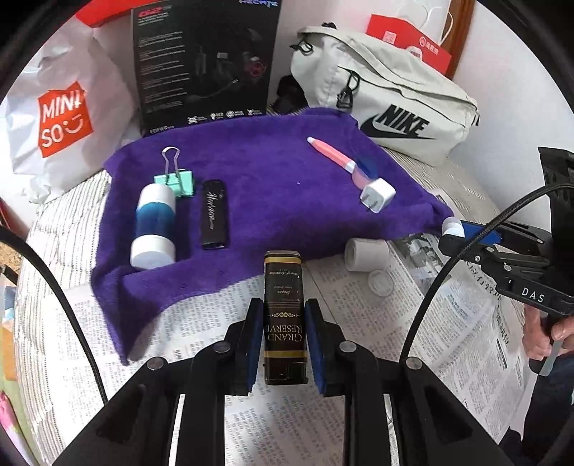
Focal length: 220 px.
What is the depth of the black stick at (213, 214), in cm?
19.6
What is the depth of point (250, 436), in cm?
10.6
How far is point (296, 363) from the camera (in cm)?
10.4
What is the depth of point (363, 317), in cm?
16.6
